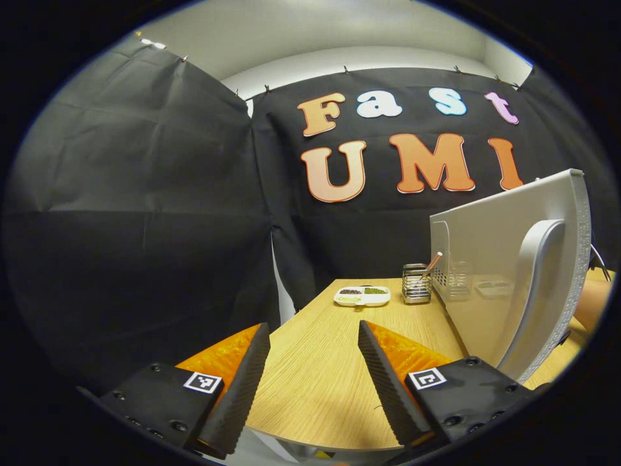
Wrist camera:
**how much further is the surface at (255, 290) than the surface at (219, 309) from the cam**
Measured from the camera, the surface at (255, 290) sits behind the surface at (219, 309) by 22.6 cm.

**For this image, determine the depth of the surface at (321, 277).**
Seen from the camera, the surface at (321, 277) lies at a depth of 117.7 cm.

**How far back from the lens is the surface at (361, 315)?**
Seen from the camera, the surface at (361, 315) lies at a depth of 48.3 cm.

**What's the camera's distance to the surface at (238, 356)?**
From the lens, the surface at (238, 356) is about 9.0 cm away.

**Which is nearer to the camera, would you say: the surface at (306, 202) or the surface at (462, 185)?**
From the camera's viewpoint, the closer of the surface at (306, 202) and the surface at (462, 185) is the surface at (462, 185).

